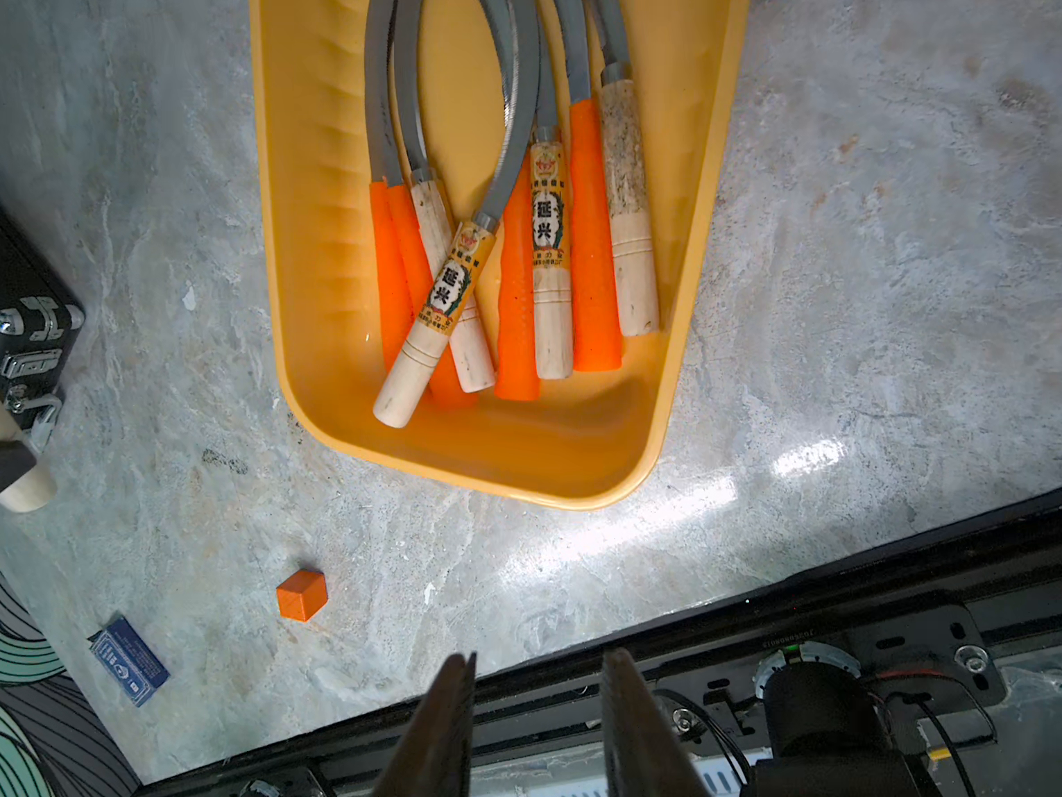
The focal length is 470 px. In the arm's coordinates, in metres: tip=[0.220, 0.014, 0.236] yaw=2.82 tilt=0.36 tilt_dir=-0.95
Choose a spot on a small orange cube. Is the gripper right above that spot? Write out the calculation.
Small orange cube: at (301, 597)
Where the gripper would land: (632, 408)
Error right in the picture ≈ -0.278 m
Error up in the picture ≈ -0.183 m
Picture right, in the arm's axes = (cos(yaw), sin(yaw)) = (cos(2.82), sin(2.82)) = (-0.949, 0.316)
Picture up, in the arm's axes = (-sin(yaw), cos(yaw)) = (-0.316, -0.949)
Move = error right * picture right + error up * picture up = -0.278 * (-0.949, 0.316) + (-0.183) * (-0.316, -0.949) = (0.322, 0.086) m
New position = tip + move = (0.220, 0.014) + (0.322, 0.086) = (0.542, 0.100) m
Length of the move = sqrt(0.322^2 + 0.086^2) = 0.333 m
Lined up (within 0.02 m)? 0.333 >= 0.02, so no
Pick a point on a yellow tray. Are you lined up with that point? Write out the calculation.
Yellow tray: at (569, 449)
Where the gripper would land: (632, 408)
Error right in the picture ≈ -0.038 m
Error up in the picture ≈ -0.025 m
Picture right, in the arm's axes = (cos(yaw), sin(yaw)) = (cos(2.82), sin(2.82)) = (-0.949, 0.316)
Picture up, in the arm's axes = (-sin(yaw), cos(yaw)) = (-0.316, -0.949)
Move = error right * picture right + error up * picture up = -0.038 * (-0.949, 0.316) + (-0.025) * (-0.316, -0.949) = (0.044, 0.012) m
New position = tip + move = (0.220, 0.014) + (0.044, 0.012) = (0.264, 0.026) m
Length of the move = sqrt(0.044^2 + 0.012^2) = 0.046 m
Lined up (within 0.02 m)? 0.046 >= 0.02, so no
